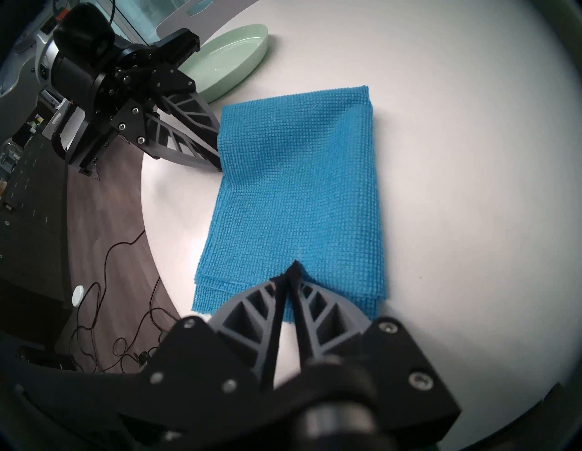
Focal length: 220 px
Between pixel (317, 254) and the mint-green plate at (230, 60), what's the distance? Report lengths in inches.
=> ~12.7 in
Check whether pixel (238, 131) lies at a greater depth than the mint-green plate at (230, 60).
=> no
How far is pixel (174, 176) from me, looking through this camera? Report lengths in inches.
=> Close to 8.6 in.
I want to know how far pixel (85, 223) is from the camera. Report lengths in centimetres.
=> Roughly 185.8 cm from the viewpoint.
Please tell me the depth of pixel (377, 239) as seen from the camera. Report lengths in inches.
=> Somewhere near 4.5 in.
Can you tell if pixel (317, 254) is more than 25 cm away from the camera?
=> no
